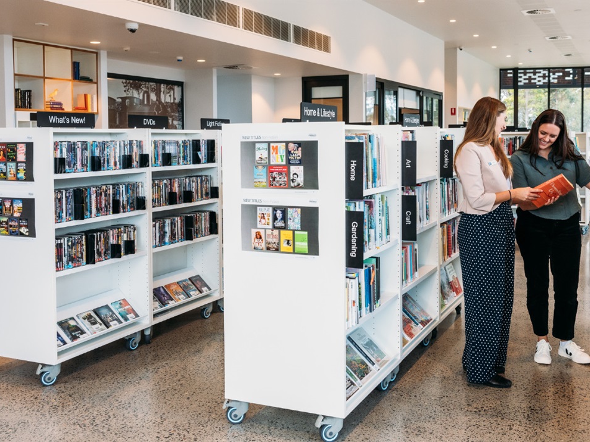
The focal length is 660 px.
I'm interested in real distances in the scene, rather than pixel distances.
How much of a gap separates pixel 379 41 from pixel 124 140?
887 centimetres

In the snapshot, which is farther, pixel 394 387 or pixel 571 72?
pixel 571 72

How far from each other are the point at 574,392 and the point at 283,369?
1807mm

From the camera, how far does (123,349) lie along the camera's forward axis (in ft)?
16.0

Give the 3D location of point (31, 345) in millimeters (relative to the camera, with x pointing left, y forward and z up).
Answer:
(1651, 4183, -783)

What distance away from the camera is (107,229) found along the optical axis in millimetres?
4631

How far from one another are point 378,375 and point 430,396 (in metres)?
0.42

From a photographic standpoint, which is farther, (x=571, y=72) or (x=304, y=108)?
(x=571, y=72)

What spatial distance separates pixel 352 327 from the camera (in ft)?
10.9

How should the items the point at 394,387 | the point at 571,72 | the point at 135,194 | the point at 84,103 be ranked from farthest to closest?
1. the point at 571,72
2. the point at 84,103
3. the point at 135,194
4. the point at 394,387

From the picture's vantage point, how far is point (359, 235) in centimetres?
318

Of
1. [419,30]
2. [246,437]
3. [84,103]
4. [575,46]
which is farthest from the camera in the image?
[575,46]

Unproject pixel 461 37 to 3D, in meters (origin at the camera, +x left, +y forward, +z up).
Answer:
(-4.05, 15.90, 4.46)

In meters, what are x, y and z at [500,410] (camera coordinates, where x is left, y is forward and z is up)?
(-1.15, 3.66, -1.06)

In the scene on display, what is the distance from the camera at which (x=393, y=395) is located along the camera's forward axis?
391 centimetres

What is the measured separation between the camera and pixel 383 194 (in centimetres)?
387

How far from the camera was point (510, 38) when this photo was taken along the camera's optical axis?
16.0 meters

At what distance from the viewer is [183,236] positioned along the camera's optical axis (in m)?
5.42

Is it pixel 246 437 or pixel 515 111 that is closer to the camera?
pixel 246 437

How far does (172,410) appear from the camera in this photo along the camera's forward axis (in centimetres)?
374

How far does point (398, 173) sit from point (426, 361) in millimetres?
1389

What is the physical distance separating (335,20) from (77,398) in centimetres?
855

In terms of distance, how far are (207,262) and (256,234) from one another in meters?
2.48
